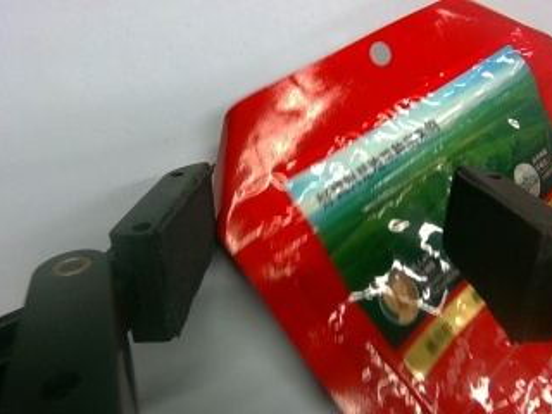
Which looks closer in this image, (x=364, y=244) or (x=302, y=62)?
(x=364, y=244)

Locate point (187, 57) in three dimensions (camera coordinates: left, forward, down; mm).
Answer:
(28, 124, -48)

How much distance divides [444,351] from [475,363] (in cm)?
1.1

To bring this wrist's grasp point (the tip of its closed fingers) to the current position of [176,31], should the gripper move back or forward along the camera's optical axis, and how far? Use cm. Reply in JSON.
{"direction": "forward", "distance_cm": 1.9}

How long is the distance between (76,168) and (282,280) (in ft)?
0.207

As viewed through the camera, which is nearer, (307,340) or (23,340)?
(23,340)

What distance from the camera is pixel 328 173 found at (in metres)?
0.108

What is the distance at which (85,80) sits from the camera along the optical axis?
114 millimetres

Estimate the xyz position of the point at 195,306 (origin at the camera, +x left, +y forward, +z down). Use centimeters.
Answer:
(2.1, 10.0, 2.6)

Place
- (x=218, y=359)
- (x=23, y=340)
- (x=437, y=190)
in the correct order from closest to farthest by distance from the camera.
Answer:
(x=23, y=340) < (x=218, y=359) < (x=437, y=190)

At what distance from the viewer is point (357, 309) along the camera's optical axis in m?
0.104

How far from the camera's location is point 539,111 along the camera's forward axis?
0.134 m

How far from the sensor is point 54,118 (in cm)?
10.8

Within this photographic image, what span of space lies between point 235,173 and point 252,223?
14 mm

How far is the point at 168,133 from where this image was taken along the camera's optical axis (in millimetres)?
114

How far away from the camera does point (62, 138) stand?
107mm

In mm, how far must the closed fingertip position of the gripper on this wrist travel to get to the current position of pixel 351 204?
9

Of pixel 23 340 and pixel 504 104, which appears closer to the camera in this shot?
pixel 23 340

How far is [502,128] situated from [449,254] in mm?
60

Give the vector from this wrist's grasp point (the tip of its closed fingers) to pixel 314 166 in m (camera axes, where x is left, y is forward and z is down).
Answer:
(0.002, 0.001, -0.007)

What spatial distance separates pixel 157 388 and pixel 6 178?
0.066m

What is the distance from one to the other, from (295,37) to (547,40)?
0.334 ft

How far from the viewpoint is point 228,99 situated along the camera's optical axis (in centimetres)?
12.2

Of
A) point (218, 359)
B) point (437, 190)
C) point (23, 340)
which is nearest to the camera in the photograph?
point (23, 340)

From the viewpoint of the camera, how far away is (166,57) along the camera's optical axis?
12.2 cm

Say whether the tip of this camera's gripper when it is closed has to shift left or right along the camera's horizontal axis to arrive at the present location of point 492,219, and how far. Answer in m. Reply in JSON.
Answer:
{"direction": "right", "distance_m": 0.035}

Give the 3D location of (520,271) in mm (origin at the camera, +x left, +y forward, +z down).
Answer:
(-50, 72, 13)
